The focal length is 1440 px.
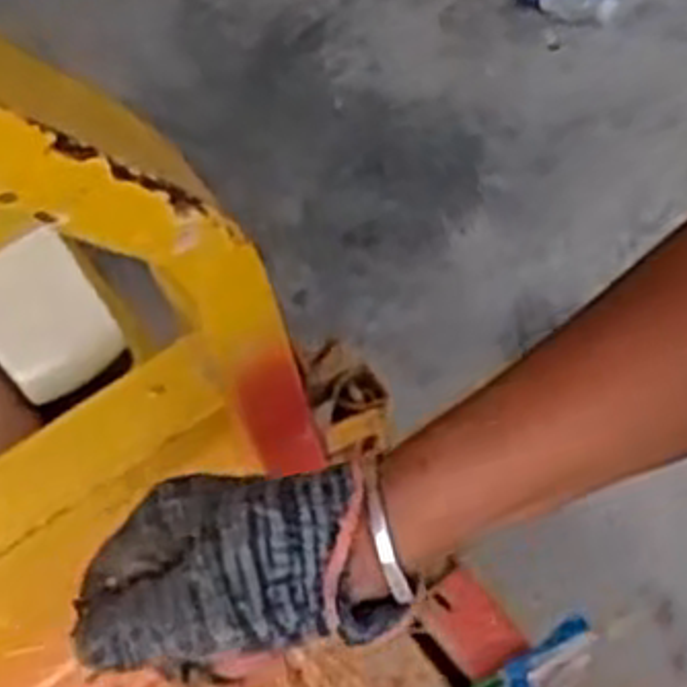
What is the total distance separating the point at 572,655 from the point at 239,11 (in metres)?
1.125

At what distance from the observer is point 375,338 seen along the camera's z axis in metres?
1.503

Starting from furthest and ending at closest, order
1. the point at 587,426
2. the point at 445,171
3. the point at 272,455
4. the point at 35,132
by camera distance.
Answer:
the point at 445,171
the point at 272,455
the point at 587,426
the point at 35,132

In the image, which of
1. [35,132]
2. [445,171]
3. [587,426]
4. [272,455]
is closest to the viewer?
[35,132]

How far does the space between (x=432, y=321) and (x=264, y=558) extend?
103.5 cm

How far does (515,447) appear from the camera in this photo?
0.487 meters

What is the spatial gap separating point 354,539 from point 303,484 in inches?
1.17

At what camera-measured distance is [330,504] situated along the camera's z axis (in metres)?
0.495

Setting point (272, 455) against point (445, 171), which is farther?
point (445, 171)

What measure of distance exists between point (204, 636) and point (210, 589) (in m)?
0.016

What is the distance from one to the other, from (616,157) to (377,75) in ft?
0.951

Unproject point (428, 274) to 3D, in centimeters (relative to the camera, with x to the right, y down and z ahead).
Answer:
(9.1, -7.3, 153.1)

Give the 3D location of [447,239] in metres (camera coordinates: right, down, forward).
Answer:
(0.112, -0.111, 1.544)

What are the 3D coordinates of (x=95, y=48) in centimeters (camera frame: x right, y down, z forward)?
(-28.7, -34.5, 171.9)

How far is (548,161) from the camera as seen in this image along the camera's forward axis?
1.573 m

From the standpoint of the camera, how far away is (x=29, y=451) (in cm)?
61.2

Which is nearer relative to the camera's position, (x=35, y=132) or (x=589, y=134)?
(x=35, y=132)

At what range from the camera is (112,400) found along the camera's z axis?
0.620 metres

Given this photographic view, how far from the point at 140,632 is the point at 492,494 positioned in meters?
0.125

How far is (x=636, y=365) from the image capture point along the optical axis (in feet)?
1.552

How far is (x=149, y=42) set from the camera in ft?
5.684

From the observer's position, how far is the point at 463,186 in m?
1.569

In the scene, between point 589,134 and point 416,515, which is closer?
point 416,515
